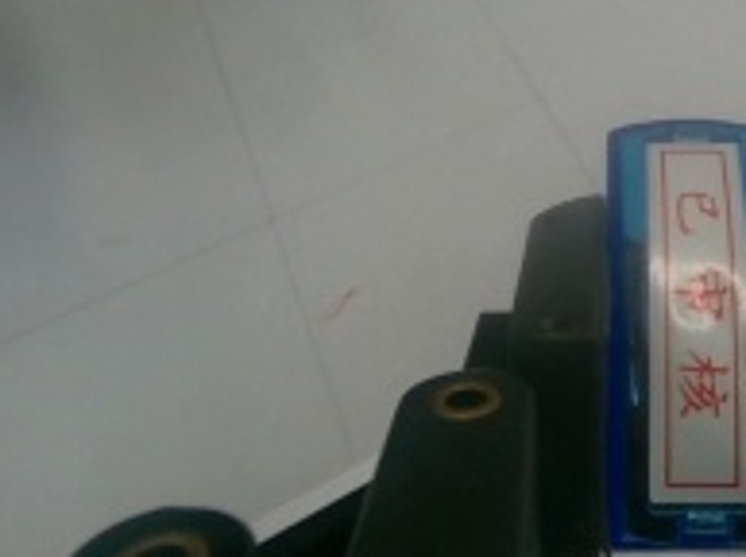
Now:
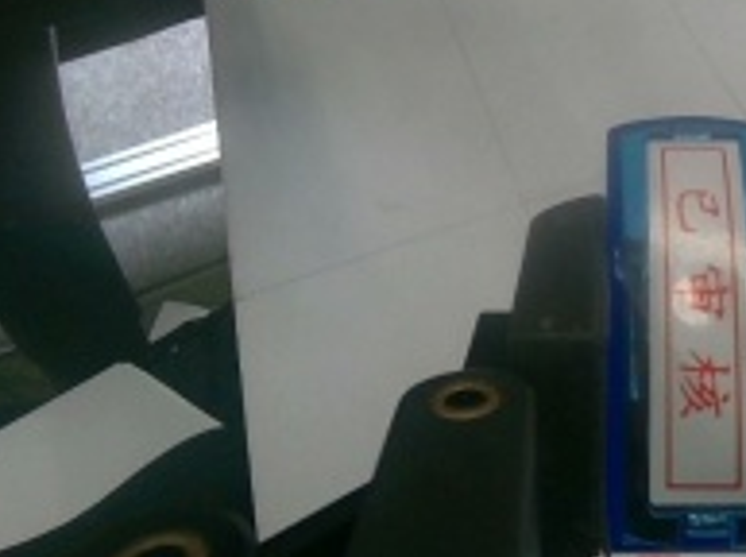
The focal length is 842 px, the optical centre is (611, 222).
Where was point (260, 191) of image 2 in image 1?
out of view
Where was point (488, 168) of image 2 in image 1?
[233, 181]
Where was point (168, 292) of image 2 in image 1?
hidden
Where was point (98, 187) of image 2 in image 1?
out of view
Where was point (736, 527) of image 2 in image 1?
on the gripper
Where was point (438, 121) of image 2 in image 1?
[177, 128]
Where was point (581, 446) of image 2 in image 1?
on the gripper
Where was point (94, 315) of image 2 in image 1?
out of view
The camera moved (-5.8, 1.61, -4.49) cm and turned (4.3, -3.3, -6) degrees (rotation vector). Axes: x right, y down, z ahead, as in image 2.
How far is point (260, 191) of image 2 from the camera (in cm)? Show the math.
Match in image 1: out of view, so can't triangulate
Estimated depth ≈ 32.4 cm
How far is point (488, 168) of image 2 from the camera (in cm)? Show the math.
Match in image 1: (233, 181)
Lens distortion: small
Without the rotation = (233, 181) rotated by (-4.3, 3.3, 6) degrees = (294, 209)
Disparity in x = 294 - 488 = -194 px
Pixels from centre = 294 - 611 = -317 px
Depth = (focal length × move right - pixels from centre × move ahead) / disparity = (842 × (-5.8) - (-317) × (-4.49)) / (-194) = (-4883.6 - 1423.33) / (-194) = -6306.93 / (-194) = 32.5 cm
